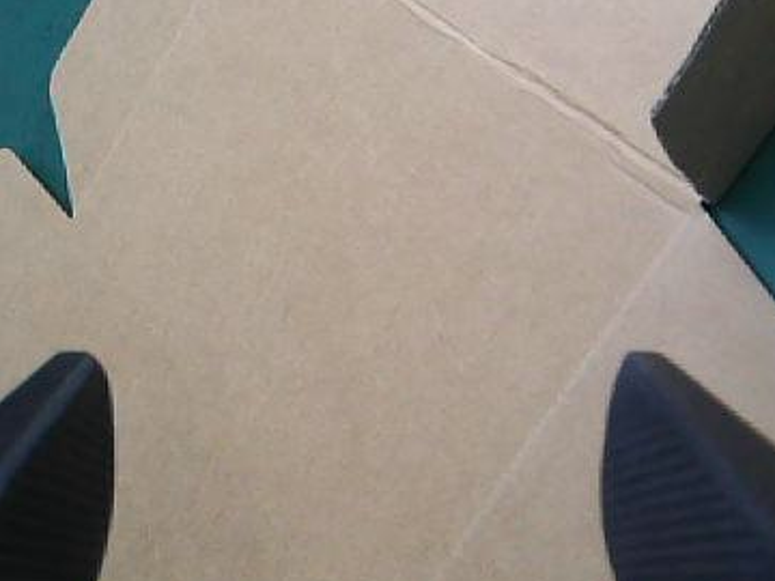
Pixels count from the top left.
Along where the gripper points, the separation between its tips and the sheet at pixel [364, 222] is 0.259 m.
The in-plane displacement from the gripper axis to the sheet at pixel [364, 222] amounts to 0.007 m right and 0.094 m down.
